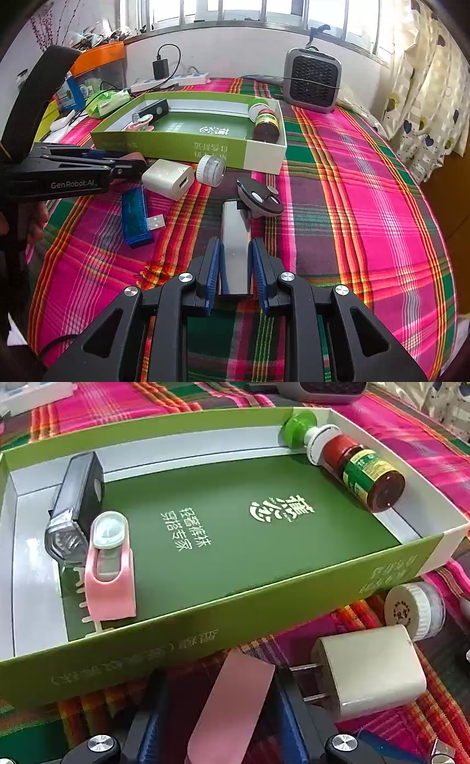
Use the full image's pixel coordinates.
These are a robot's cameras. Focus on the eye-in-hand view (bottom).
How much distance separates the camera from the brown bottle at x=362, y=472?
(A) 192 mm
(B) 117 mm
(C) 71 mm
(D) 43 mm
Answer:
A
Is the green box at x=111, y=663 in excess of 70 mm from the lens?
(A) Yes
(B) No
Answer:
A
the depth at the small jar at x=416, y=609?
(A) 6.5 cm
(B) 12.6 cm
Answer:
B
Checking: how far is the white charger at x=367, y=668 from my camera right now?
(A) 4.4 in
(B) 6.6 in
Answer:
A
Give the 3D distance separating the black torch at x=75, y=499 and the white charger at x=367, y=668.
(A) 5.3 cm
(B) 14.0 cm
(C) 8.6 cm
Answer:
B
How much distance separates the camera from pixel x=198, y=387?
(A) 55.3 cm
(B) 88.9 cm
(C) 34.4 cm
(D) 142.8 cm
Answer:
C
